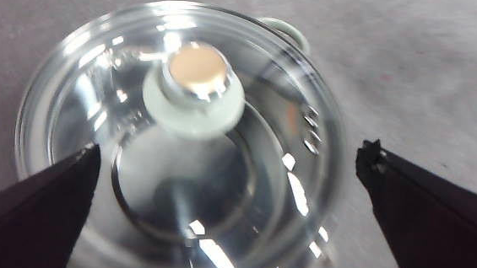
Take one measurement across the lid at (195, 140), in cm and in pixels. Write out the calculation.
Real span ≈ 24.5 cm
Opposite edges: (16, 139), (342, 141)
Span in pixels = √((342 - 16)² + (141 - 139)²) = 326 px
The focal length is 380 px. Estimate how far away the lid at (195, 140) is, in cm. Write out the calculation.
Depth = focal length · real span / span in pixels = 380 · 24.5 / 326 = 28.6 cm
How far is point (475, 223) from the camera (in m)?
0.080
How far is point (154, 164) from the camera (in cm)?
39.6
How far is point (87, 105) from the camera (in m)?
0.329
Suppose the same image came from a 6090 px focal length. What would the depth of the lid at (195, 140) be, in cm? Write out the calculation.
Depth = focal length · real span / span in pixels = 6090 · 24.5 / 326 = 457.7 cm
